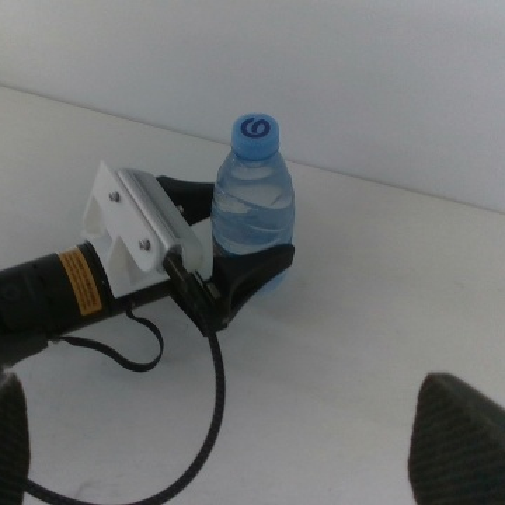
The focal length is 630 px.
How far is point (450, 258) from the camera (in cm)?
54.8
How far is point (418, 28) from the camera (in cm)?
47.4
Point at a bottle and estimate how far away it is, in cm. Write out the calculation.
Pixel: (251, 215)
Edges: (216, 184), (291, 184)
Apparent size = 291 - 216 = 75 px
True size ≈ 5.2 cm
Distance from the camera = focal length · true size / apparent size = 630 · 5.2 / 75 = 43.7 cm
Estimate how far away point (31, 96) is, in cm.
70.1
